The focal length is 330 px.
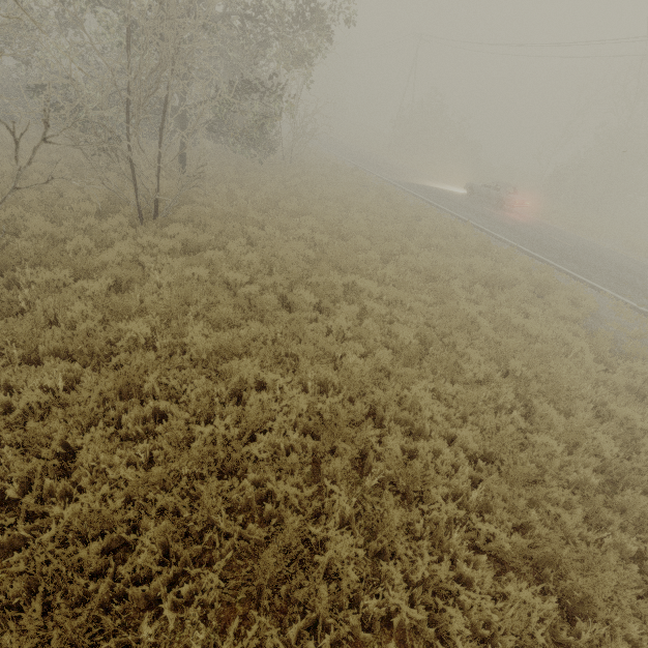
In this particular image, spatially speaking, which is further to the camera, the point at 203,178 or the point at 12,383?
the point at 203,178

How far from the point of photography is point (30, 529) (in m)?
3.52

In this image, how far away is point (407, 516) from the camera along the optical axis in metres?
4.28

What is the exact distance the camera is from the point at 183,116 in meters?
14.6

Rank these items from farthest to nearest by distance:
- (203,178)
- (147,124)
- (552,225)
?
1. (552,225)
2. (147,124)
3. (203,178)

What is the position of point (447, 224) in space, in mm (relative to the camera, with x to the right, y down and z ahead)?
(6104, -4929, 16394)

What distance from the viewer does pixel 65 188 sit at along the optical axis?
11690 mm

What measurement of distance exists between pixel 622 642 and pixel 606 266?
1604 centimetres

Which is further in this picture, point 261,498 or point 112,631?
point 261,498

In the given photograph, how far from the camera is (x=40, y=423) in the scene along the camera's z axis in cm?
426

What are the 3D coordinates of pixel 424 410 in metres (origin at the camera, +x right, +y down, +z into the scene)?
(1.71, 1.46, 5.59)

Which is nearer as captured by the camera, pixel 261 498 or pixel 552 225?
pixel 261 498

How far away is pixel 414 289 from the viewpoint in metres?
9.95

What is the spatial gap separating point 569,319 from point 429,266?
4487mm

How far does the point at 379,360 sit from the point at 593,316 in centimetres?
871

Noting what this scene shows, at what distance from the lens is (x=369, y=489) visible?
4.54m

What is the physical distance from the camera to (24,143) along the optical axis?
15.3 metres

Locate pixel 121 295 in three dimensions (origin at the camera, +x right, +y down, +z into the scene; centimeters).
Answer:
(-439, -62, 718)

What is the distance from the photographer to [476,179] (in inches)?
1329

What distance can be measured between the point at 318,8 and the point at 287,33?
1.66m

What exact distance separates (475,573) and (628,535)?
96.3 inches

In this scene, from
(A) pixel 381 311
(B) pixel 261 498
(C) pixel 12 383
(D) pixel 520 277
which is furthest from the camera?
(D) pixel 520 277

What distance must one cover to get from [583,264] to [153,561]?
18075 mm
